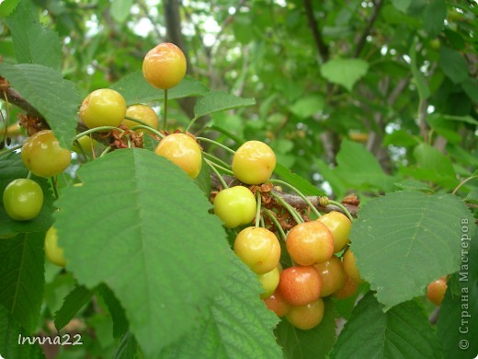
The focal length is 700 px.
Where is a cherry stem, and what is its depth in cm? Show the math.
Location: (300, 195)
Edge pixels: (270, 179), (321, 214)
Size in pixels = √((321 − 270)² + (214 − 179)²) = 62 px
Real size ≈ 2.5 cm
Depth = focal length × real size / size in pixels = 700 × 2.5 / 62 = 28.2 cm
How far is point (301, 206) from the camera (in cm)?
29.5
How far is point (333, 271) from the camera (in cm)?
28.1
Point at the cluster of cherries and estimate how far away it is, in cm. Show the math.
Location: (298, 244)
Edge pixels: (232, 163), (324, 308)
Size in pixels = √((324 − 232)² + (308 − 163)²) = 172 px
Real size ≈ 6.6 cm
Depth = focal length × real size / size in pixels = 700 × 6.6 / 172 = 26.9 cm
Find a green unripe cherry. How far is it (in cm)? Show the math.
Location: (235, 206)
Edge pixels: (214, 206), (256, 206)
Size in pixels = 256 − 214 = 42 px
Real size ≈ 1.6 cm
Depth = focal length × real size / size in pixels = 700 × 1.6 / 42 = 26.7 cm
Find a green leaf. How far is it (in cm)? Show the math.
Location: (143, 242)
Edge pixels: (97, 159), (191, 327)
Size in pixels = √((191 − 97)² + (327 − 159)²) = 193 px
Real size ≈ 5.7 cm
Depth = focal length × real size / size in pixels = 700 × 5.7 / 193 = 20.7 cm
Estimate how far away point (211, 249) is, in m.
0.214
